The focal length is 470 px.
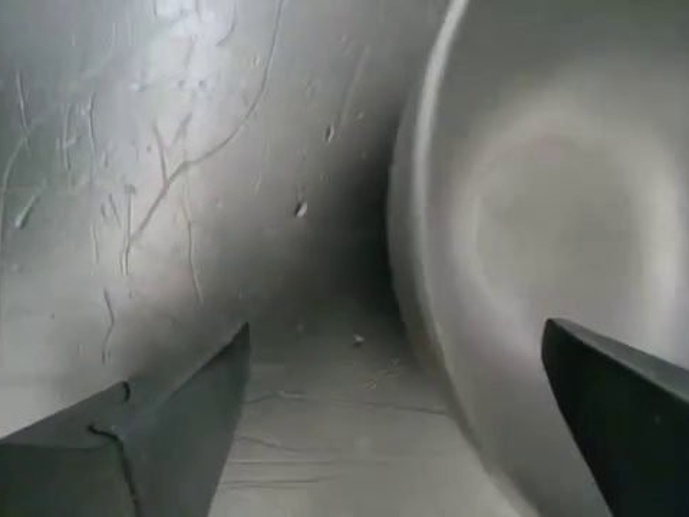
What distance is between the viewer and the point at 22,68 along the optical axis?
0.397 ft

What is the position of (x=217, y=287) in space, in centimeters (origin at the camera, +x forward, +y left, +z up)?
(13.0, 3.5, -0.8)

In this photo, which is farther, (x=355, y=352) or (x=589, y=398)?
(x=355, y=352)

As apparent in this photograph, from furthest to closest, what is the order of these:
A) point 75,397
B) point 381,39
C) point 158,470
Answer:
1. point 381,39
2. point 75,397
3. point 158,470

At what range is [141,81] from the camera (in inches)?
5.00

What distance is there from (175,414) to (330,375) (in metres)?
0.07

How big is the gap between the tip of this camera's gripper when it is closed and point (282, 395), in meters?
0.04

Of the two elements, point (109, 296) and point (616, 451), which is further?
point (109, 296)

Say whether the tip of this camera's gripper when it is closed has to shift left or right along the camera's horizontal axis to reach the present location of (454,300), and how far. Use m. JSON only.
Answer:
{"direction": "right", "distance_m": 0.020}

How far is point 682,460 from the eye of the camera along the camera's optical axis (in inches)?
2.59

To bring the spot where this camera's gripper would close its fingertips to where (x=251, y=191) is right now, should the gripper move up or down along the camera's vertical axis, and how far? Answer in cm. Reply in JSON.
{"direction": "up", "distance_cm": 3.9}

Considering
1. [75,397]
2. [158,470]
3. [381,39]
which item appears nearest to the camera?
[158,470]

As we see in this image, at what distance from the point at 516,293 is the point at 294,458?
0.08m

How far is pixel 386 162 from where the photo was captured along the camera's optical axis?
0.466ft

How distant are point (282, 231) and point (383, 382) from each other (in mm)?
55

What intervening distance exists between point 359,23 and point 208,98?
0.05 meters

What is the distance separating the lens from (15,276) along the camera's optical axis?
0.12 meters

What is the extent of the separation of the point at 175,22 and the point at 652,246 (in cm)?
16.5

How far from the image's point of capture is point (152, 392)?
0.07m

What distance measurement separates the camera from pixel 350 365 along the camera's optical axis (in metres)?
0.14

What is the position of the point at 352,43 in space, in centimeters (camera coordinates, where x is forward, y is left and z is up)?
(14.0, -0.2, 6.5)

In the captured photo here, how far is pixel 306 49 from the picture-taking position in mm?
137

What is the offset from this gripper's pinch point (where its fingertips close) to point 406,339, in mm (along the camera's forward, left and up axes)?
(33, -6, -5)

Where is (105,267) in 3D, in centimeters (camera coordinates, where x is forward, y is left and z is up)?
(12.4, 6.3, -0.2)

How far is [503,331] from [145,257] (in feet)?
0.35

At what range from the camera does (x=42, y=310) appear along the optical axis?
12.1 centimetres
